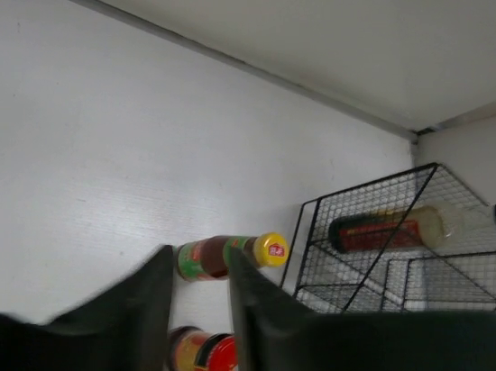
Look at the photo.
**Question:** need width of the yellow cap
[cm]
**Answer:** Approximately 3 cm

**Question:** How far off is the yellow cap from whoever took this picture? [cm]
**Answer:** Approximately 32 cm

